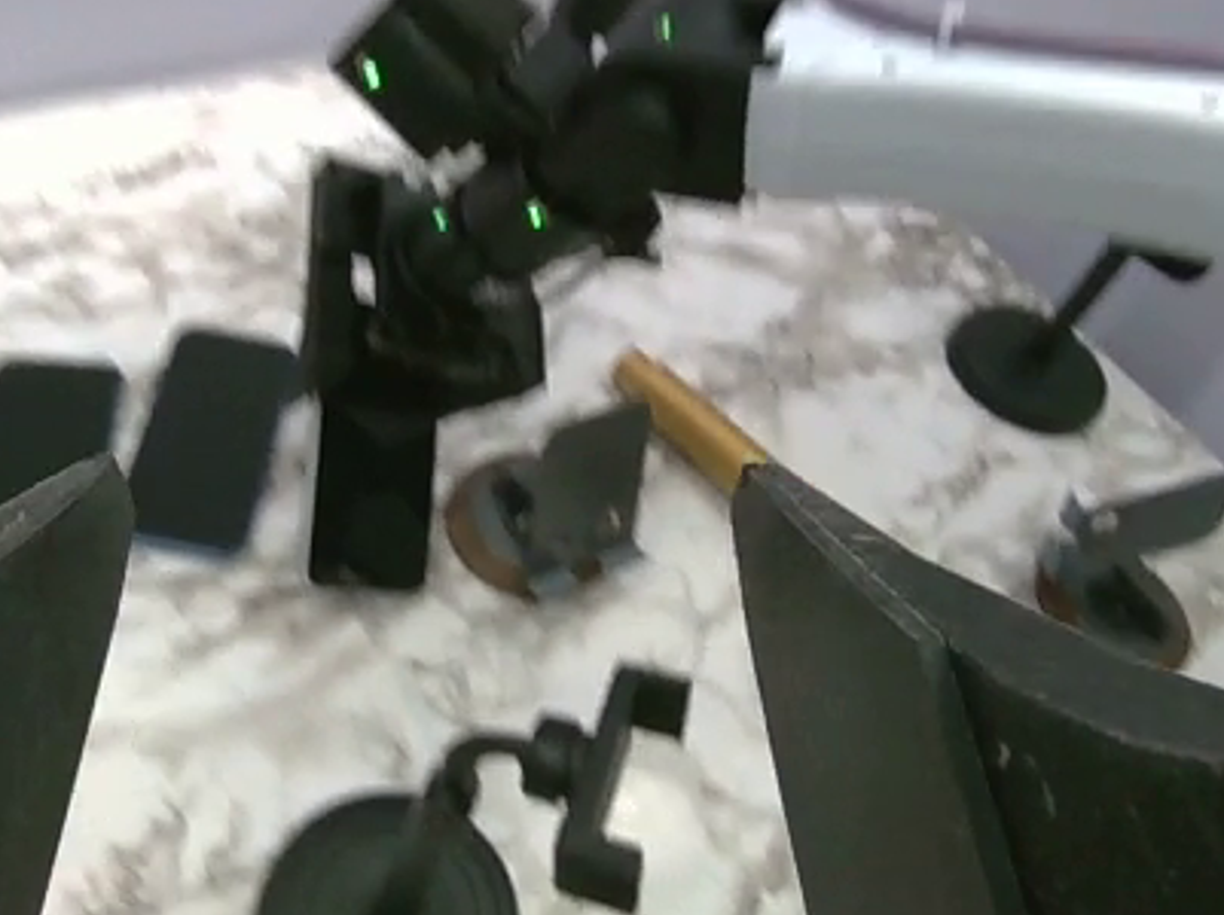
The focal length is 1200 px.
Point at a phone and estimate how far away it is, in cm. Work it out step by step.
Location: (199, 480)
Edges: (148, 421), (270, 461)
Span in pixels = sqrt((270 - 148)^2 + (461 - 421)^2) = 128 px
Real span: about 6.9 cm
Depth = focal length * real span / span in pixels = 1200 * 6.9 / 128 = 64.7 cm
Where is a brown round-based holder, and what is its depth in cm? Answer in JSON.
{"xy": [1127, 605], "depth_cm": 68.8}
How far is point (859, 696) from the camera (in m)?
0.104
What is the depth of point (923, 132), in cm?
38.8
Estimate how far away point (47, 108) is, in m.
0.809
